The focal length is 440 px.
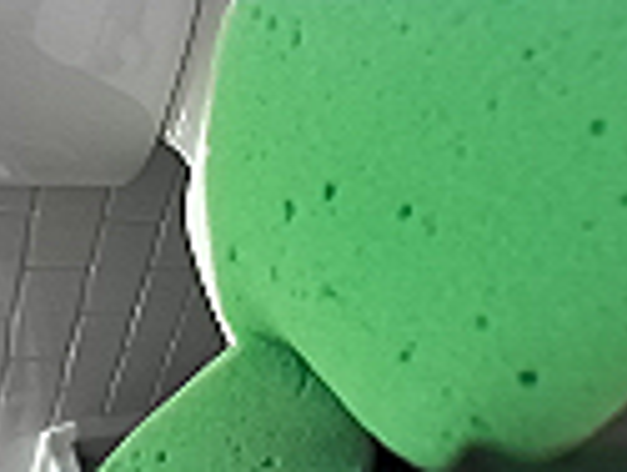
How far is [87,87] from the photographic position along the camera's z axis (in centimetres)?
34.9

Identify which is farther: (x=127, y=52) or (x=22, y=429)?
(x=22, y=429)

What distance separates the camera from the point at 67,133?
1.191ft

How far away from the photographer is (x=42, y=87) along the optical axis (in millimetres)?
336

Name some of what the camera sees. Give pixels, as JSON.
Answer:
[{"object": "sponge", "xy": [468, 213]}]

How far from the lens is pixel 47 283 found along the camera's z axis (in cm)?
59.4

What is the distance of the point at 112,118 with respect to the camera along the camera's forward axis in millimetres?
369

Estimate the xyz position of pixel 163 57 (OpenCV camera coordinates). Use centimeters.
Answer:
(-12.0, -14.2, 35.8)

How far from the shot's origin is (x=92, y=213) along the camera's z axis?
0.57 meters

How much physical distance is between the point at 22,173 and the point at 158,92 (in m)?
0.13

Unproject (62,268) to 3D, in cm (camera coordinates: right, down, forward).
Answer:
(-32.8, 4.3, 59.3)

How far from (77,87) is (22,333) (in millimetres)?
421

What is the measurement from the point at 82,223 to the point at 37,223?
0.159 feet

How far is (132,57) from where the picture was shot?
0.35 m

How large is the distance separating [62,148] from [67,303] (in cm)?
33.4

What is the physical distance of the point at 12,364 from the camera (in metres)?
0.63

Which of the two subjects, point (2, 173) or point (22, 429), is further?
point (22, 429)
